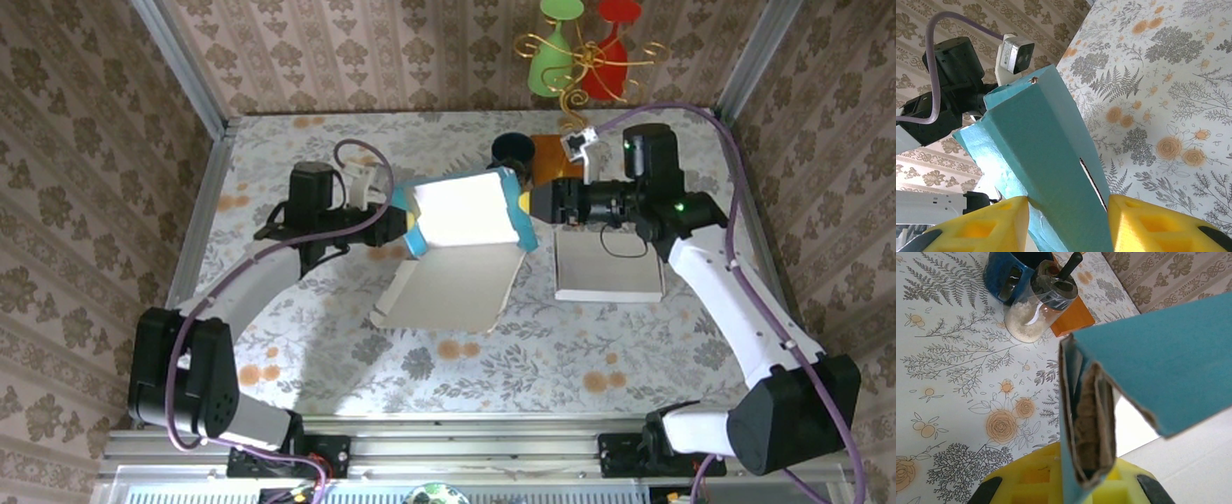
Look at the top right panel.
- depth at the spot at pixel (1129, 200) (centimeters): 8.2
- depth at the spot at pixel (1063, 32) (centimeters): 79.7
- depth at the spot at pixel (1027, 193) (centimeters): 9.3
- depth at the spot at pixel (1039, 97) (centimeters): 8.9
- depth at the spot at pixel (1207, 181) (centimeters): 29.3
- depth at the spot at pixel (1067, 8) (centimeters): 77.1
